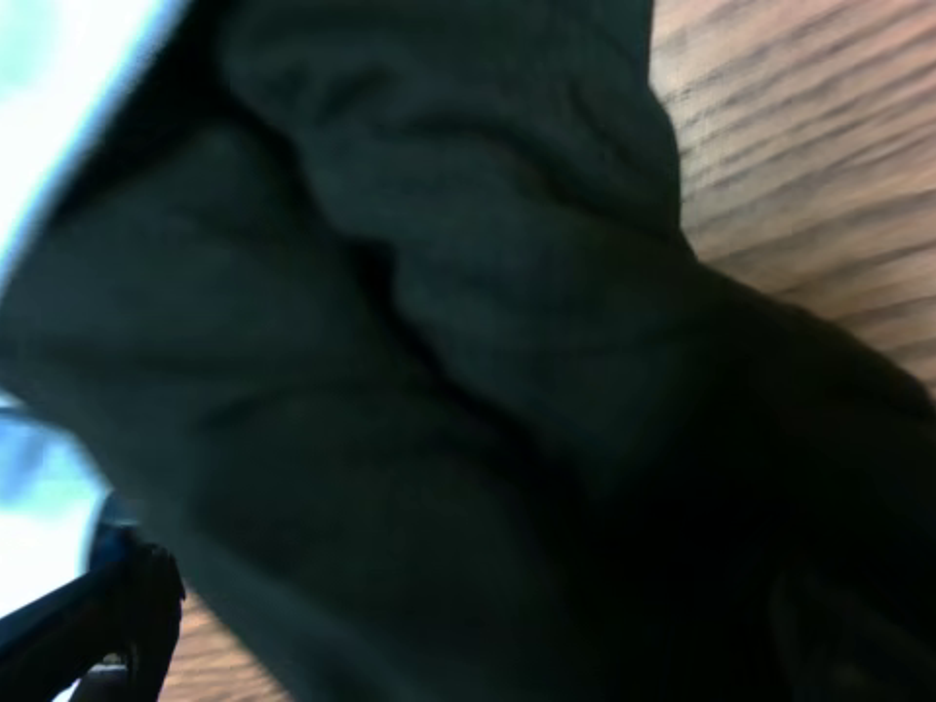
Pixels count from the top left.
What's the hand-relative offset to the black fabric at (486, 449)? No need to be exact.
It needs 0.00 m right, 0.00 m up and 0.03 m forward.
